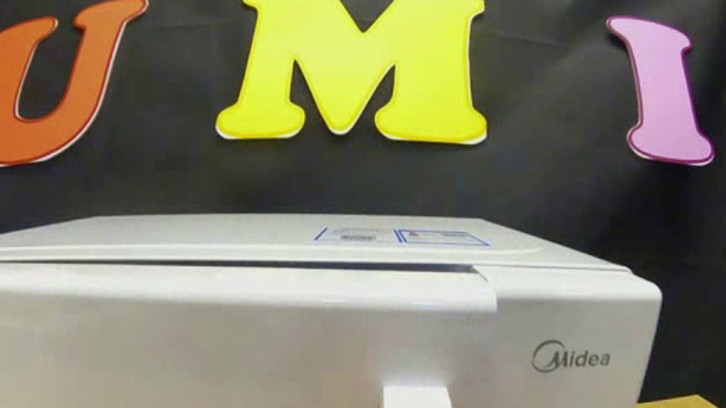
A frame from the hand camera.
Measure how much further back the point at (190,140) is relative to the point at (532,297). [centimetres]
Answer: 40.3 centimeters
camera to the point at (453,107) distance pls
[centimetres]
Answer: 56.3 centimeters
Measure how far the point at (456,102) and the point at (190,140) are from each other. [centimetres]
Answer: 33.9 centimeters
